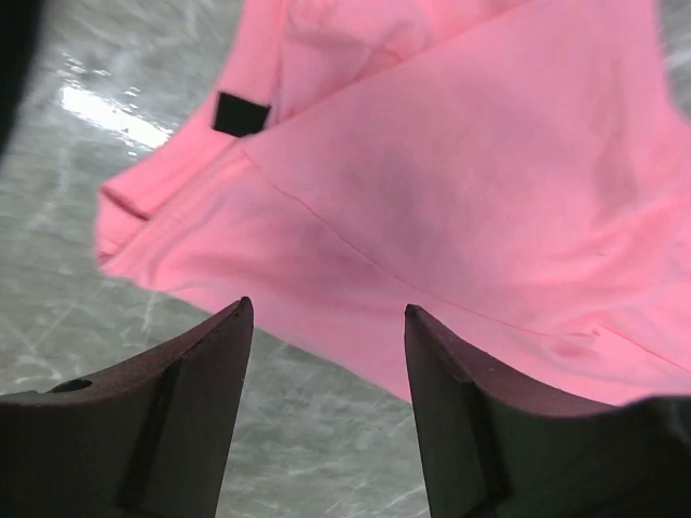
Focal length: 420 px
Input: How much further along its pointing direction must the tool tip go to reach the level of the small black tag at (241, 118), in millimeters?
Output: 78
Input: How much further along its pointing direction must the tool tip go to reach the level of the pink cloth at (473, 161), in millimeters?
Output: 84
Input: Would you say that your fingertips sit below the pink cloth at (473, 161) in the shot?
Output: yes
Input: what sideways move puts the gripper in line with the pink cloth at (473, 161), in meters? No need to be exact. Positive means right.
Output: 0.07
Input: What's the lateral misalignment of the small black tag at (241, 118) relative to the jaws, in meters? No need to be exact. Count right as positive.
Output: -0.04
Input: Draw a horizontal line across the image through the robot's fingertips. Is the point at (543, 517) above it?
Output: no
